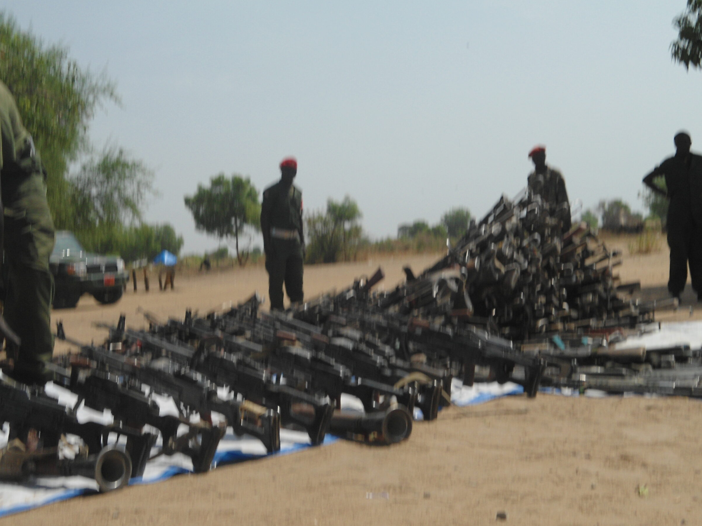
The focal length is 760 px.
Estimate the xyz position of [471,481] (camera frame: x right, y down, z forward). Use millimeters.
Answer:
(525, 950, 3278)

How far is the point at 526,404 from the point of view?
474 cm

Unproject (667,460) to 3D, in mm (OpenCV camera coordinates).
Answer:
(1474, 921, 3517)

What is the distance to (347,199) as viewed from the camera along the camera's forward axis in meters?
33.7

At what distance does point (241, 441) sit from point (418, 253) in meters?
26.2

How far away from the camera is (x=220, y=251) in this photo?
73.5 meters

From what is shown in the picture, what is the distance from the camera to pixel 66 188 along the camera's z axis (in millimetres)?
27966

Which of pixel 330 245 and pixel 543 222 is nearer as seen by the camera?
pixel 543 222

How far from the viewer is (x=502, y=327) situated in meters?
6.70

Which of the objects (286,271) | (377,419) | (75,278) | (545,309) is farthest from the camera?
(75,278)

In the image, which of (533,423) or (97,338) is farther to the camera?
(97,338)

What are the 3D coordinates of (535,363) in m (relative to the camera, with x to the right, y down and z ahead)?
(1.18, 0.64, 4.83)

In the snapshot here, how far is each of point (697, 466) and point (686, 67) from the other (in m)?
11.2

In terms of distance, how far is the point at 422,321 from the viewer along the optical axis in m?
5.20

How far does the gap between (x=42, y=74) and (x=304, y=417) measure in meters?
20.0

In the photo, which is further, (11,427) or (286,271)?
(286,271)

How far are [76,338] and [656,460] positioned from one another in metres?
7.48

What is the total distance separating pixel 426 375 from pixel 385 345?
83cm

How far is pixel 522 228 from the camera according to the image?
7.45 m

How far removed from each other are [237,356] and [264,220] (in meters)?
4.46

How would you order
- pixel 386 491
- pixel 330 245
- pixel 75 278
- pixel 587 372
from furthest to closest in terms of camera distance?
pixel 330 245, pixel 75 278, pixel 587 372, pixel 386 491

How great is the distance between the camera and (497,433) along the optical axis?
13.4 ft

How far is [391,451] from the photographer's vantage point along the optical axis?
3.73m
